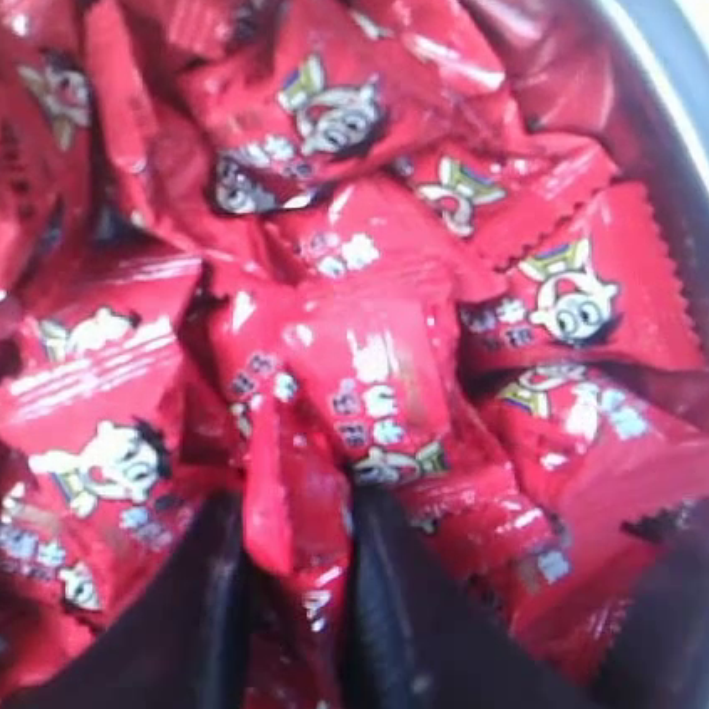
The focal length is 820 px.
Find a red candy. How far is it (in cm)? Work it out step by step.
Pixel: (595, 294)
Endpoints: (580, 211), (582, 360)
Span in pixels = sqrt((582 - 580)^2 + (360 - 211)^2) = 149 px
Real span ≈ 2.3 cm
Depth = focal length * real span / span in pixels = 820 * 2.3 / 149 = 12.7 cm
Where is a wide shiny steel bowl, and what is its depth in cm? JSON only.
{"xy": [693, 657], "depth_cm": 13.2}
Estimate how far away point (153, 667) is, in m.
0.073
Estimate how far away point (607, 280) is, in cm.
12.3
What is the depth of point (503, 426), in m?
0.129
